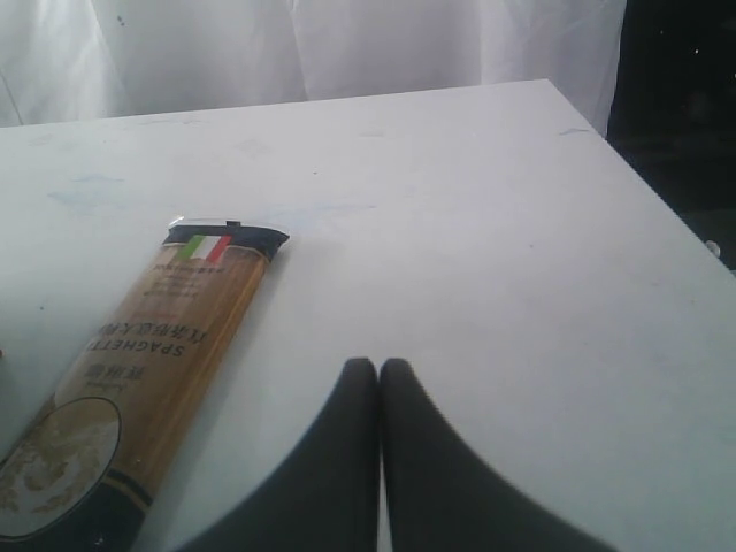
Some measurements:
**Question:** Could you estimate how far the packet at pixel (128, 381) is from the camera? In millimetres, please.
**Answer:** Close to 323 millimetres.

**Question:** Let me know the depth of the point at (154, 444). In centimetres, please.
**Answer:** I'd estimate 30.0 centimetres.

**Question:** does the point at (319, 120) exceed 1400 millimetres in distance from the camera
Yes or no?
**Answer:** no

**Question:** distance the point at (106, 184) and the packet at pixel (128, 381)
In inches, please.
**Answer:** My estimate is 12.8 inches.

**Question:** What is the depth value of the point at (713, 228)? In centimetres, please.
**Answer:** Roughly 166.4 centimetres.

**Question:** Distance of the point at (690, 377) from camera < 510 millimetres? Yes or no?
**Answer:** yes

